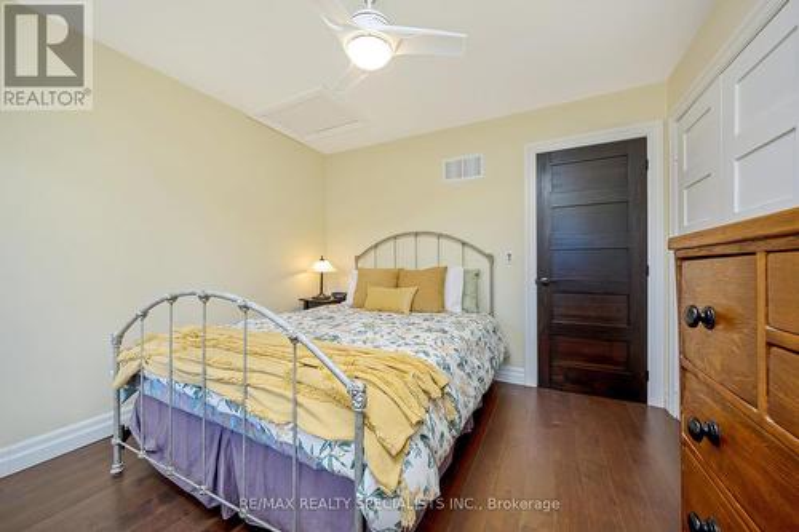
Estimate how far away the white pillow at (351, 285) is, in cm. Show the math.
Edges: (355, 269), (348, 305)
Real size ≈ 39.5 cm
Apparent size = √((355 − 348)² + (305 − 269)²) = 37 px
Focal length ≈ 320 px
Distance from the camera = focal length × real size ÷ apparent size = 320 × 39.5 ÷ 37 = 341.6 cm
